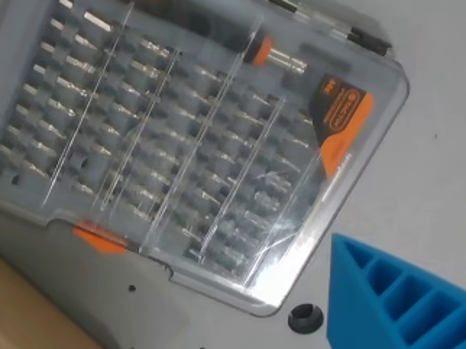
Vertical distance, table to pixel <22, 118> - 0.6 inches
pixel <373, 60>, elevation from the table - 0.7 inches
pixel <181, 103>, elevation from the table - 0.7 inches
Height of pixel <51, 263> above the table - 0.0 inches
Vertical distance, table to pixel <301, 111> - 0.9 inches
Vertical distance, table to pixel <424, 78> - 0.0 inches
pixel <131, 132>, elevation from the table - 0.7 inches
